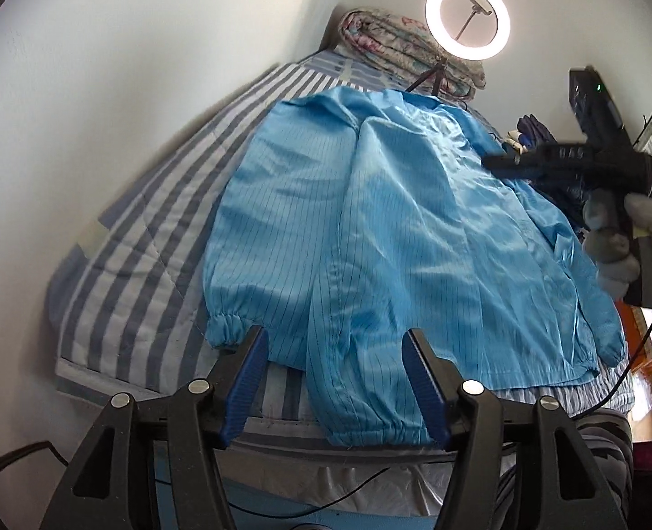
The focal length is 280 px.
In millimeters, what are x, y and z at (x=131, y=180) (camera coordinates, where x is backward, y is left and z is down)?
(-215, 188, -81)

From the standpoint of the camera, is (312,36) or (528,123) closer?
(528,123)

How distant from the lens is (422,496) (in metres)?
0.36

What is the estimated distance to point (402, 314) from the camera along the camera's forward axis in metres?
0.19

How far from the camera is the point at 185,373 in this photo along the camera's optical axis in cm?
14.0

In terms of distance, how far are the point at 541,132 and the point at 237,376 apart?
0.83 m

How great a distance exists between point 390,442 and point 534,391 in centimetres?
18.6

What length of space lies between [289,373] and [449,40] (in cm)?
82.0

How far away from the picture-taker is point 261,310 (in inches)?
6.81

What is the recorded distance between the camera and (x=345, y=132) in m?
0.36

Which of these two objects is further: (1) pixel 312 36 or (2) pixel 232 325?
(1) pixel 312 36

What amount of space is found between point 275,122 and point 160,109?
14.8 centimetres

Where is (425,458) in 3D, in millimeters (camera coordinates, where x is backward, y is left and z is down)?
(-149, -67, 132)

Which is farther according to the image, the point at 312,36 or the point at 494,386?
the point at 312,36

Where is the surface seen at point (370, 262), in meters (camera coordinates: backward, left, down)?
(-0.192, -0.031, -0.002)

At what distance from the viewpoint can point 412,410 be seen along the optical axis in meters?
0.14

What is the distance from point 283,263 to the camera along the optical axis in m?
0.20

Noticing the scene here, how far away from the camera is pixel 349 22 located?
858 mm

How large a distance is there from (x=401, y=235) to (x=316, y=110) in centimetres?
26.4

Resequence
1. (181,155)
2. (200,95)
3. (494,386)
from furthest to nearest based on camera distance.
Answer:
(200,95)
(181,155)
(494,386)

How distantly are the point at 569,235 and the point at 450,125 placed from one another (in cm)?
37.6

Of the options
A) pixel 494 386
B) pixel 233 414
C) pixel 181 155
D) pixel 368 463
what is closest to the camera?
pixel 233 414

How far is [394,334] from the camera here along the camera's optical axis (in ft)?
0.57
